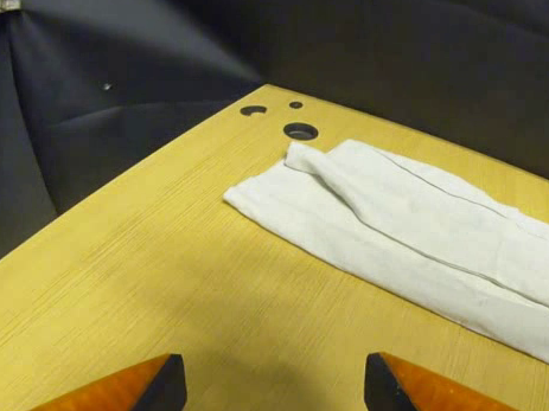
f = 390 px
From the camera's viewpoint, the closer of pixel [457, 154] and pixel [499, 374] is pixel [499, 374].
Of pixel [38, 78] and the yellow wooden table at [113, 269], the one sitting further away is pixel [38, 78].
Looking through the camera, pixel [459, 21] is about 16 inches away.
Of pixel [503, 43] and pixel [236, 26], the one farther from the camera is pixel [236, 26].
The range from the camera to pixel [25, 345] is 10 inches.
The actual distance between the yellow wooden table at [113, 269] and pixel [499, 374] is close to 15 inches.
